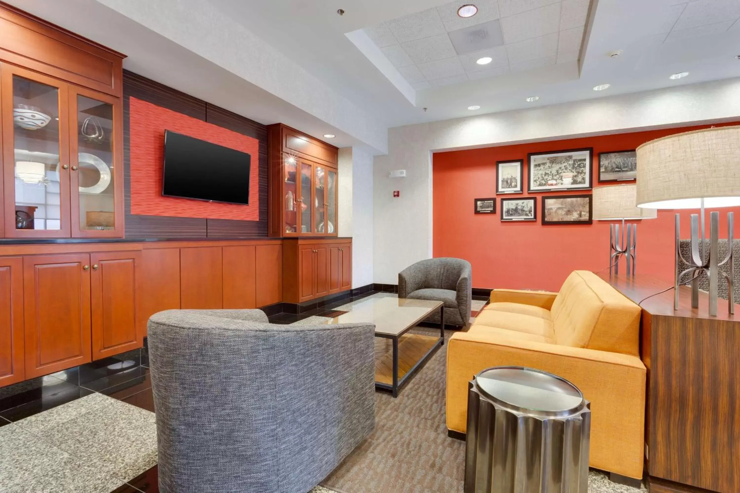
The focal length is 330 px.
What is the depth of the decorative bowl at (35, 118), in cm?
225.8
